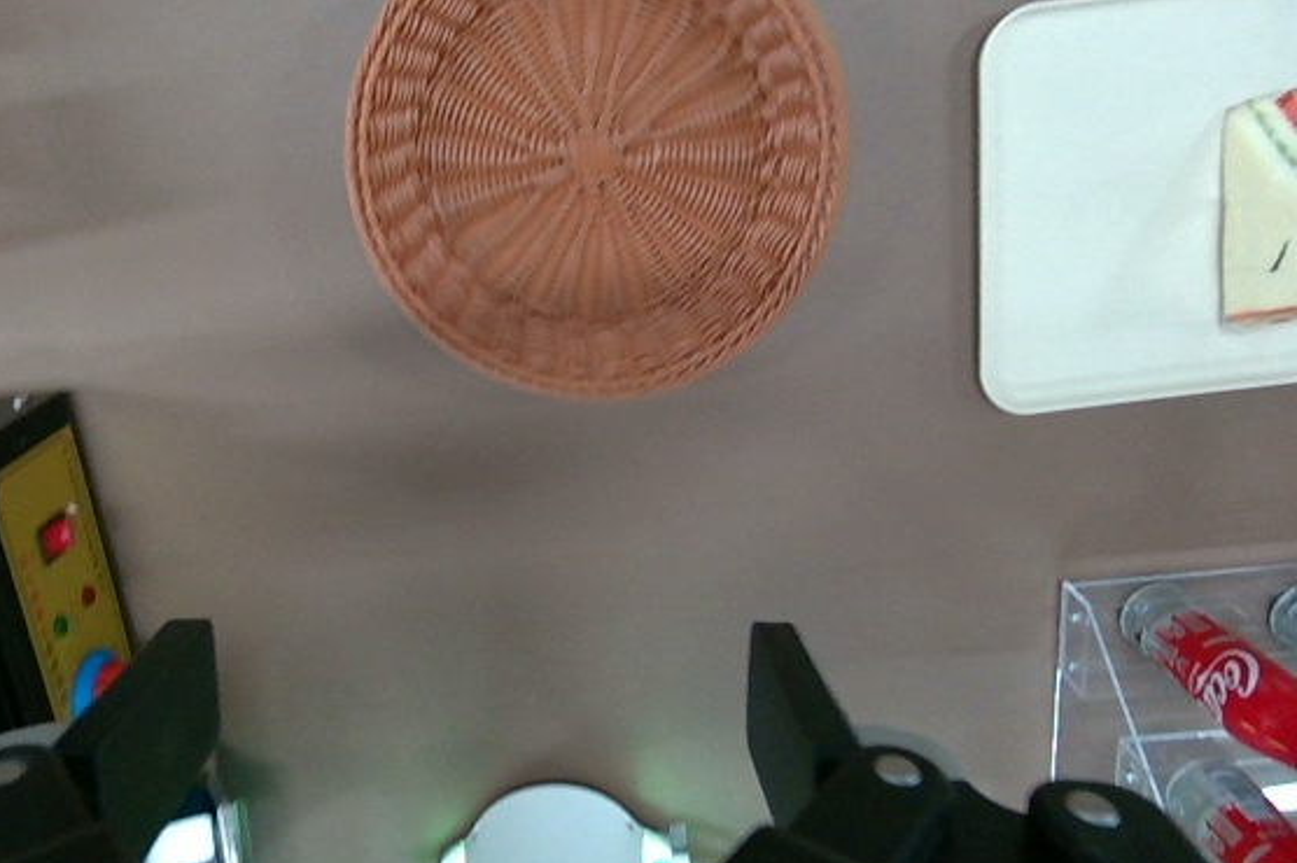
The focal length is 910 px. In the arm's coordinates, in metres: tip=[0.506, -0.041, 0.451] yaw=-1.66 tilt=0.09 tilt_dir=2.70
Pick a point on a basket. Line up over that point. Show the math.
Basket: at (598, 141)
Going straight down, the gripper lands at: (555, 257)
Gap right in the picture ≈ 0.028 m
Gap up in the picture ≈ 0.074 m
Picture right, in the arm's axes = (cos(yaw), sin(yaw)) = (cos(-1.66), sin(-1.66)) = (-0.089, -0.996)
Picture up, in the arm's axes = (-sin(yaw), cos(yaw)) = (0.996, -0.089)
Move = gap right × picture right + gap up × picture up = 0.028 × (-0.089, -0.996) + 0.074 × (0.996, -0.089) = (0.071, -0.034) m
New position = tip + move = (0.506, -0.041) + (0.071, -0.034) = (0.577, -0.075) m
Length of the move = √(0.071² + (-0.034)²) = 0.079 m
Lined up before the move (within 0.02 m)? 0.079 ≥ 0.02, so no
